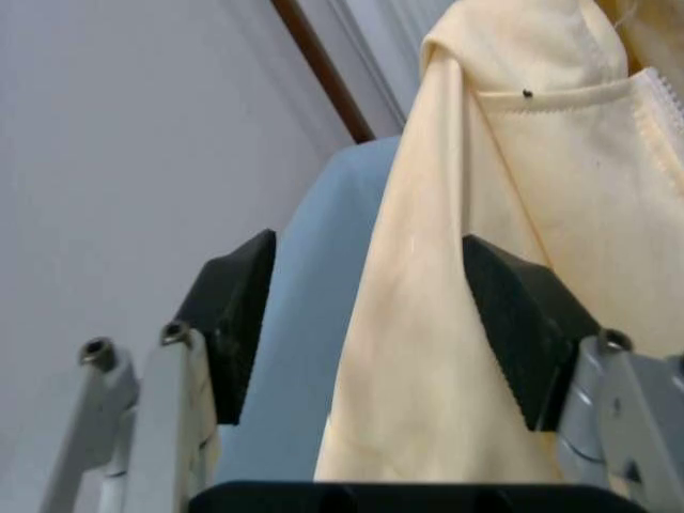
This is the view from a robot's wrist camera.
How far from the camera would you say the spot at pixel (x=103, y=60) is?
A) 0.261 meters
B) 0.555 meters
B) 0.555 meters
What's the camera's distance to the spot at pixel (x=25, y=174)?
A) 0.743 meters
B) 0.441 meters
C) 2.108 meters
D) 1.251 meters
B) 0.441 meters
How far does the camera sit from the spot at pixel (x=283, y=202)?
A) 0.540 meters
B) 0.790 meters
B) 0.790 meters
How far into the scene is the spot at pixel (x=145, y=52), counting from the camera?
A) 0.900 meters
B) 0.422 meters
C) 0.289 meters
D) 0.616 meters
D) 0.616 meters
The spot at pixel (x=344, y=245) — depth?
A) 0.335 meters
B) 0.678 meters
B) 0.678 meters
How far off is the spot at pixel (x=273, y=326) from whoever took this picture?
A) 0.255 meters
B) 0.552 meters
B) 0.552 meters
